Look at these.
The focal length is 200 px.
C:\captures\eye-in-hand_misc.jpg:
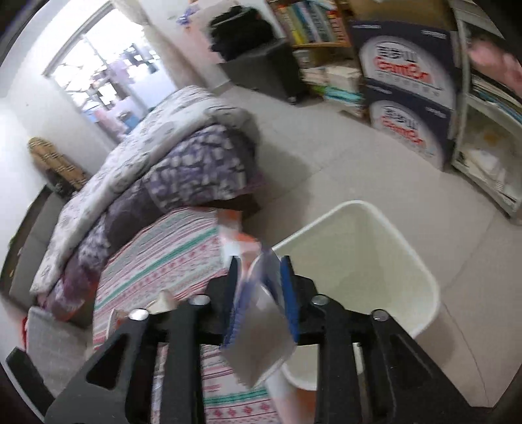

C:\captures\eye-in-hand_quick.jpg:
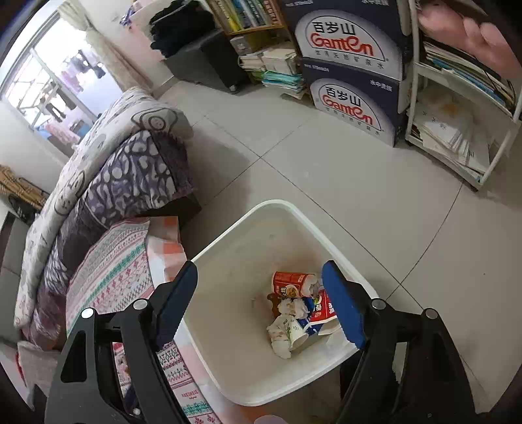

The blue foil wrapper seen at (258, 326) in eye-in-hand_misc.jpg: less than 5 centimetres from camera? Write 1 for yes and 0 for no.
0
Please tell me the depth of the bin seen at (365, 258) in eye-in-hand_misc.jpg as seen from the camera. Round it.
37 centimetres
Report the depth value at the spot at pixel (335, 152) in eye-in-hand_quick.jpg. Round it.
60 centimetres
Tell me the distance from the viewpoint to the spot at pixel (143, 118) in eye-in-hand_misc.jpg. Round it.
209 centimetres
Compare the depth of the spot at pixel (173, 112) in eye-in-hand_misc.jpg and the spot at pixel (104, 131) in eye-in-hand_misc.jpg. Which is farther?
The spot at pixel (104, 131) in eye-in-hand_misc.jpg
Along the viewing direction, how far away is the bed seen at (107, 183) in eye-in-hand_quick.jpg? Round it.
42 centimetres
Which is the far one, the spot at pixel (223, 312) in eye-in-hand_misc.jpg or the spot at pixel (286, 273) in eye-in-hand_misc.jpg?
The spot at pixel (286, 273) in eye-in-hand_misc.jpg
